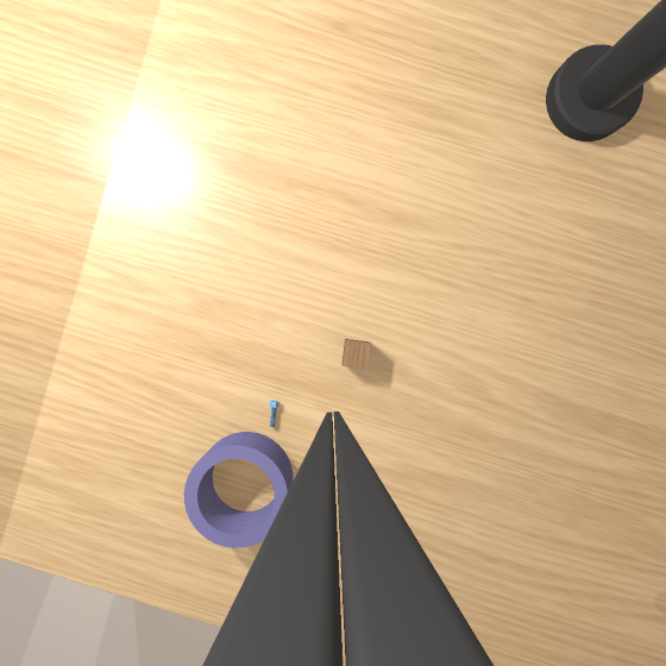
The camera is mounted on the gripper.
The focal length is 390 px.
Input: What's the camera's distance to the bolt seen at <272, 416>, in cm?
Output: 42.6 cm.
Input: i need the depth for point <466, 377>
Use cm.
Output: 43.0 cm.
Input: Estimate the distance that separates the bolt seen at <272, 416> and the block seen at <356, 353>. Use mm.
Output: 115 mm.
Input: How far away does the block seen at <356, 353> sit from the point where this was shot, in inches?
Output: 15.9 in.
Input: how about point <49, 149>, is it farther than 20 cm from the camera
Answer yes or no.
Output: Yes.
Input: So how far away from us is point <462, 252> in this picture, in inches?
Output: 16.8 in.
